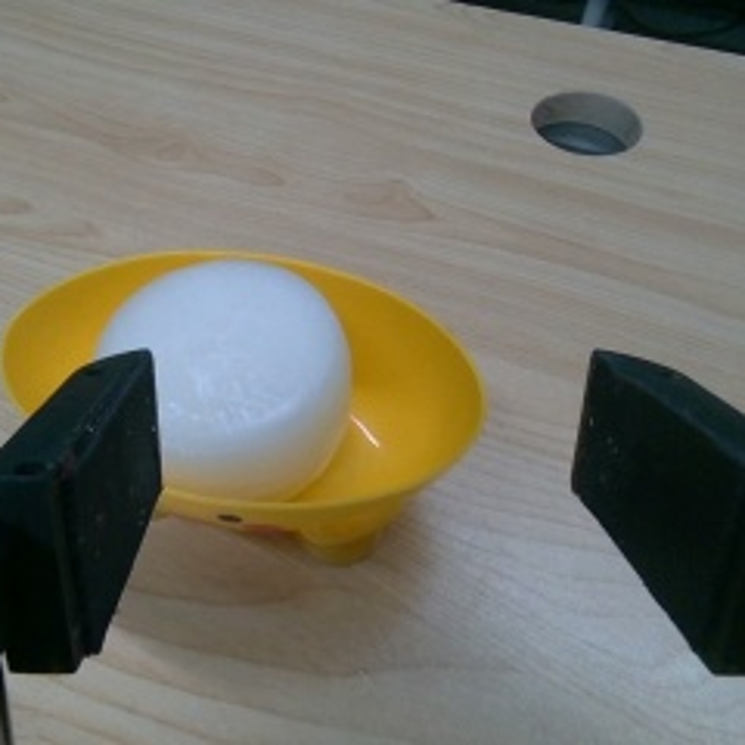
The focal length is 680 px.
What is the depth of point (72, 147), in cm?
32.0
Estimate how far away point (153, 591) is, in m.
0.195
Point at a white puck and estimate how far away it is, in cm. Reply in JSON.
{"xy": [231, 374], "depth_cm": 15.7}
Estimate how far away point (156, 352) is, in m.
0.161
